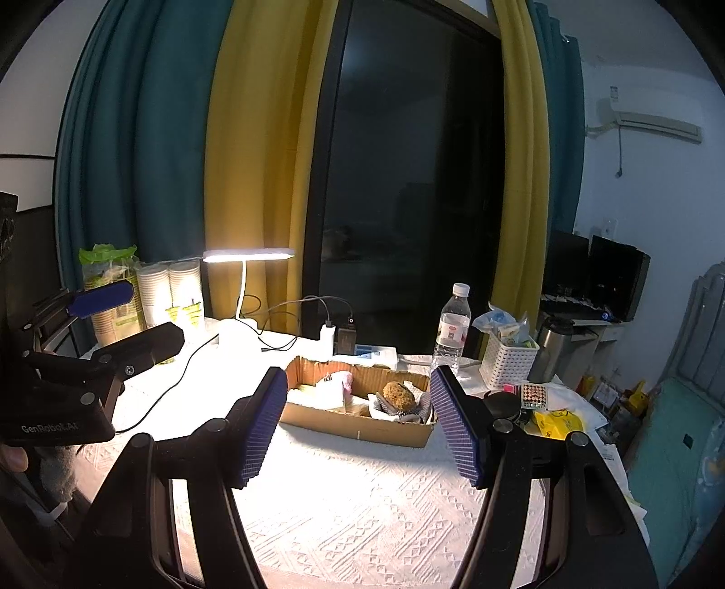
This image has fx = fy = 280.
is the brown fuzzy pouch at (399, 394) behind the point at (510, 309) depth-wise no
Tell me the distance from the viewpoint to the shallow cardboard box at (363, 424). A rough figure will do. 39 cm
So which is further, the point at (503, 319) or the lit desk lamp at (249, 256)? the point at (503, 319)
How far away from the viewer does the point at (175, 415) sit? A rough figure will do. 38 cm
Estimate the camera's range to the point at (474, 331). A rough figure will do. 115 cm
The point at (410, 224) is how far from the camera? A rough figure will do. 101 cm
